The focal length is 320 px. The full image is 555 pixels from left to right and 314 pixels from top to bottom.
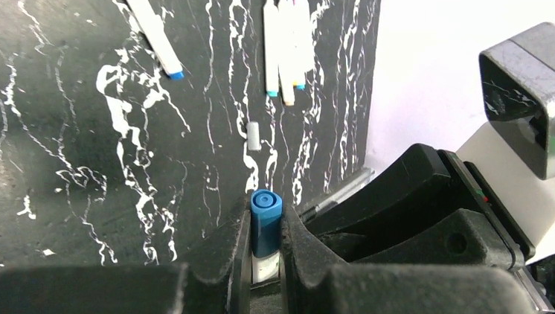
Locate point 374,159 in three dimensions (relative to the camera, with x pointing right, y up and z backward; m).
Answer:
(0.218, -0.006, -0.727)

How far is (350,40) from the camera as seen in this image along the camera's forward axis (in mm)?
526

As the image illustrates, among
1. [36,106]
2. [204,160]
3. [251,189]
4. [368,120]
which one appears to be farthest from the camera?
[368,120]

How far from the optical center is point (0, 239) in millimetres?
184

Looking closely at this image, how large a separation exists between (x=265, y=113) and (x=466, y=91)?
16.63 inches

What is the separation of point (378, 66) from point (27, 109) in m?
0.61

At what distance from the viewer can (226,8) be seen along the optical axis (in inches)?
11.77

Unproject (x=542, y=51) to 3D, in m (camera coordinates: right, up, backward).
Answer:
(0.085, 0.034, -0.105)

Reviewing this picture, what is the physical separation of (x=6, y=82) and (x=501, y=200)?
25.4cm

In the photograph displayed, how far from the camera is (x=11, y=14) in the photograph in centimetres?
17.2

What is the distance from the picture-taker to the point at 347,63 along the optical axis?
0.53 meters

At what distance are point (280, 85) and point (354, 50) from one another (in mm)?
220

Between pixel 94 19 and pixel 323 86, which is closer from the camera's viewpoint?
pixel 94 19

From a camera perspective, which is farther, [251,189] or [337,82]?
[337,82]

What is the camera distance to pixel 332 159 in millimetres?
558

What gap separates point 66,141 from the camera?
0.674ft

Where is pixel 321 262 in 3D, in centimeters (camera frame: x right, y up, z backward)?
(1.1, -2.6, -7.9)

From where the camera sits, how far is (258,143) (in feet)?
1.22

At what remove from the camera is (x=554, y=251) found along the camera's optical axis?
12.5 centimetres

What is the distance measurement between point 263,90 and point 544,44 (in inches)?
11.09

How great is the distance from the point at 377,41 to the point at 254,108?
1.241 ft

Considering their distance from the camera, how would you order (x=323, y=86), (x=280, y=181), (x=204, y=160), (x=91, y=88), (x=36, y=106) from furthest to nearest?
1. (x=323, y=86)
2. (x=280, y=181)
3. (x=204, y=160)
4. (x=91, y=88)
5. (x=36, y=106)

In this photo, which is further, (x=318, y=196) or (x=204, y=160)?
(x=318, y=196)
